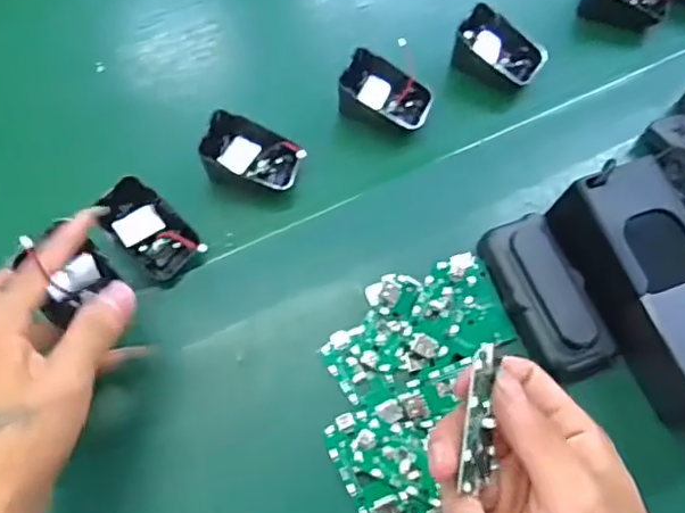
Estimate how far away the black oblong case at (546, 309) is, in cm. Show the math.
Opposite edges: (505, 223), (585, 376)
True size ≈ 11.0 cm
Apparent size = √((585 − 505)² + (376 − 223)²) = 173 px
Focal length ≈ 630 px
Depth = focal length × true size ÷ apparent size = 630 × 11.0 ÷ 173 = 40.1 cm
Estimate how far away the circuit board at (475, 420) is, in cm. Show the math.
Opposite edges: (491, 344), (473, 496)
True size ≈ 6.7 cm
Apparent size = √((491 − 473)² + (496 − 344)²) = 153 px
Depth = focal length × true size ÷ apparent size = 630 × 6.7 ÷ 153 = 27.6 cm
